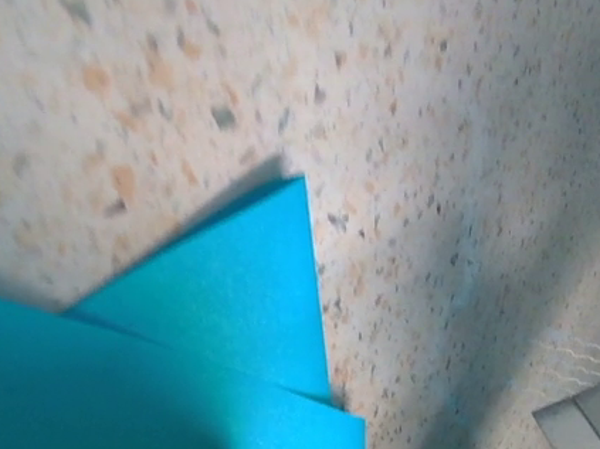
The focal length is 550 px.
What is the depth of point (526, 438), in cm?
27.9
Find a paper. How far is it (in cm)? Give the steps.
Position in the image: (229, 296)
Opposite edges: (200, 354), (256, 190)
Apparent size = sqrt((256 - 200)^2 + (354 - 190)^2) = 173 px
Actual size: about 2.5 cm
Distance from the camera = focal length * actual size / apparent size = 550 * 2.5 / 173 = 7.9 cm
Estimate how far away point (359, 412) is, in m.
0.126
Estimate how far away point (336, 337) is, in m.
0.109
